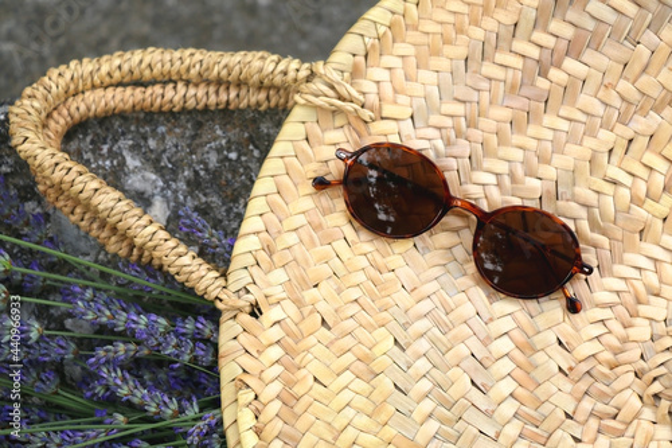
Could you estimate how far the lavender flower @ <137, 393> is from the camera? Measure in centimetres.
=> 53.8 centimetres.
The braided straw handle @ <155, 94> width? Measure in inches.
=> 6.5 inches.
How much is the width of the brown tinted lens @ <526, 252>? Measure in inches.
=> 2.0 inches.
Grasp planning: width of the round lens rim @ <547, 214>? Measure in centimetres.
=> 5.5 centimetres.
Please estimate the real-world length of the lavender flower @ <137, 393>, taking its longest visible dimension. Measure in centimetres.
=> 4.6 centimetres.
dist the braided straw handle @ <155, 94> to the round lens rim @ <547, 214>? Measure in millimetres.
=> 229 millimetres.
